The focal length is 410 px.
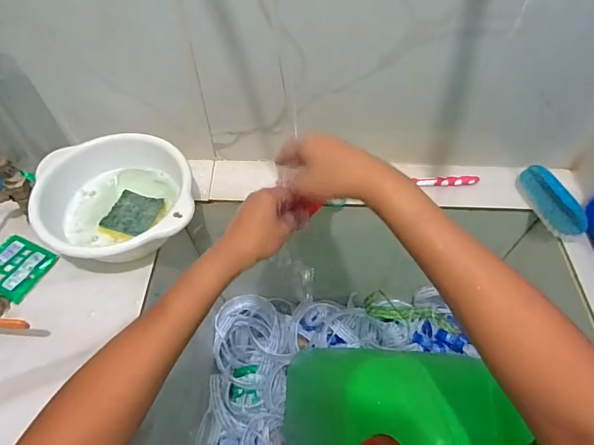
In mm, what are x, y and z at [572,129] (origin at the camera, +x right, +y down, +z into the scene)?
(414, -140, 605)

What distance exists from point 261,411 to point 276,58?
0.658m

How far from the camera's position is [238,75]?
0.550m

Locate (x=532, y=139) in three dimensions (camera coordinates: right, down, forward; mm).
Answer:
(363, -129, 622)

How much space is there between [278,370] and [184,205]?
1.505 feet

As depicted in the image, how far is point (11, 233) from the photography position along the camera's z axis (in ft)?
1.971

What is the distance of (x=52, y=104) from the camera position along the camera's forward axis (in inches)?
22.73

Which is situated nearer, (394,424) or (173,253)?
(394,424)

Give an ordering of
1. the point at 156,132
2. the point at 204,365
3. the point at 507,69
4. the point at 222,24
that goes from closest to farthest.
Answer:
the point at 222,24 → the point at 507,69 → the point at 156,132 → the point at 204,365

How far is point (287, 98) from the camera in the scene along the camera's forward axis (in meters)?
0.572

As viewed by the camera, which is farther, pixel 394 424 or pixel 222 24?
pixel 222 24

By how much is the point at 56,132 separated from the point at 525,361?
0.654m

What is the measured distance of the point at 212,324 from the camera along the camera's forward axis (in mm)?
849

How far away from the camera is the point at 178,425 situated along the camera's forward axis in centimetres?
82.0

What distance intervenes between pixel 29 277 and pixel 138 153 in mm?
226

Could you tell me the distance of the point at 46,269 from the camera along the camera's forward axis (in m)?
0.568

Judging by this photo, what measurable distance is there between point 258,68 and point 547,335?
44.6 centimetres

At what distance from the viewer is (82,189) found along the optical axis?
60.0 cm

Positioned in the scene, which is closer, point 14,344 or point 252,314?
point 14,344

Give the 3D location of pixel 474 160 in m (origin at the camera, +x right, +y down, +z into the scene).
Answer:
(0.284, -0.100, 0.649)

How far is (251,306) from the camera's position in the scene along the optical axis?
2.896 feet

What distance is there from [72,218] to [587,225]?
736 mm

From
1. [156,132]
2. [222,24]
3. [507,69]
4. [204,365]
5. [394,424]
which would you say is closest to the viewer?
[394,424]
